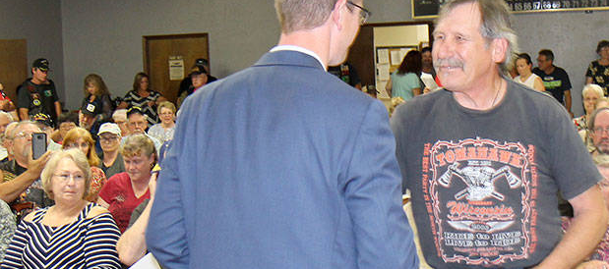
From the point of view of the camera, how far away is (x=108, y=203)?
494 centimetres

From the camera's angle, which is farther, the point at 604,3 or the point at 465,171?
the point at 604,3

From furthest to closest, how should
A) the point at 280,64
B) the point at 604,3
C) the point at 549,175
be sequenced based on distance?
the point at 604,3
the point at 549,175
the point at 280,64

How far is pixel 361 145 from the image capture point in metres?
1.58

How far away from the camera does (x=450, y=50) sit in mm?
2188

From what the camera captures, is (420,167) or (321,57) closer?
(321,57)

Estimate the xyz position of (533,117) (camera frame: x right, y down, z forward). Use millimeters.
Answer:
(522, -40, 2175)

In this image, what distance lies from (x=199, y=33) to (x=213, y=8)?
1.39 feet

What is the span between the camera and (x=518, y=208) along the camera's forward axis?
2.14 m

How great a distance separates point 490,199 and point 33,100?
10.5 meters

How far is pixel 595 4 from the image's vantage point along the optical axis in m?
12.3

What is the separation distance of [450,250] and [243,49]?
11.9m

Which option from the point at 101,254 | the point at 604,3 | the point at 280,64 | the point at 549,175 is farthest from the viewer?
the point at 604,3

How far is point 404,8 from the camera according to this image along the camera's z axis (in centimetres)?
1309

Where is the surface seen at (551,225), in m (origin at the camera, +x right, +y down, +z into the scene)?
(0.57, 0.21, 2.17)

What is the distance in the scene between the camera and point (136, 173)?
4881 millimetres

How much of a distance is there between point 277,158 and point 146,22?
13.0 metres

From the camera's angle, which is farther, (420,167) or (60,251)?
(60,251)

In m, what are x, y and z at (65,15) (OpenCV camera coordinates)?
(-3.45, -1.73, 14.55)

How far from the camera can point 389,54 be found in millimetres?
13367

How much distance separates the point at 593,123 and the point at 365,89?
24.5 ft

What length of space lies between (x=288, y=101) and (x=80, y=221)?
7.96 feet

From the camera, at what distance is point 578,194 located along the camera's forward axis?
84.3 inches
